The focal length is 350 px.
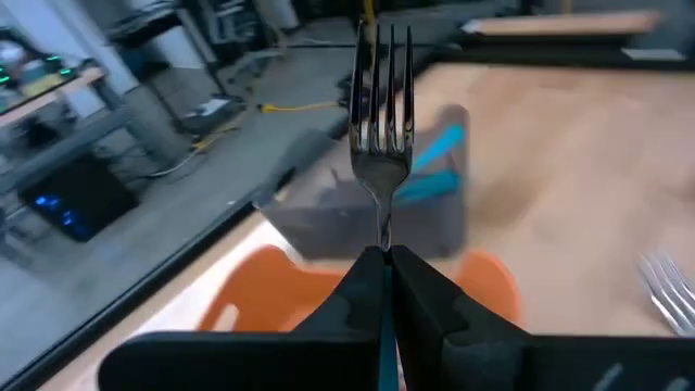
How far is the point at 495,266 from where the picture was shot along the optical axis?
21.0 centimetres

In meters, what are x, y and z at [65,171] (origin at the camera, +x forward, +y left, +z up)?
(2.270, 1.862, 0.181)

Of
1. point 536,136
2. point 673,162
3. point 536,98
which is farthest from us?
point 536,98

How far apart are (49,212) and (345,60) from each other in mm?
2552

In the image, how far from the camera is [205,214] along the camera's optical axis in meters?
2.127

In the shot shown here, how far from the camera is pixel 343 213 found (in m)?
0.301

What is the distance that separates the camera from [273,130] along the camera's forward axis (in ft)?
8.720

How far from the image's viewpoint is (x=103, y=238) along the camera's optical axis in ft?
7.622

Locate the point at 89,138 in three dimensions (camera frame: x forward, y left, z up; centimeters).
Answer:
(239.1, 179.6, 41.5)

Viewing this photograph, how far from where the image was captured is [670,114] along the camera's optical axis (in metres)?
0.357

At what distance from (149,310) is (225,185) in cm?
201.1

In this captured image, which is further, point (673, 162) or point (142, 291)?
point (142, 291)

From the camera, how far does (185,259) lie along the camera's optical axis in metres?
0.423

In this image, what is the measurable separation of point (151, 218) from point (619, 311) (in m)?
2.558

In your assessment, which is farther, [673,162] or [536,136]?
[536,136]

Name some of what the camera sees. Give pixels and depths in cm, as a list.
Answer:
- fork (380, 169): 11.7 cm

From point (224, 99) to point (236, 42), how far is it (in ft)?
2.724

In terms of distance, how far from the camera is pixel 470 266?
226 mm
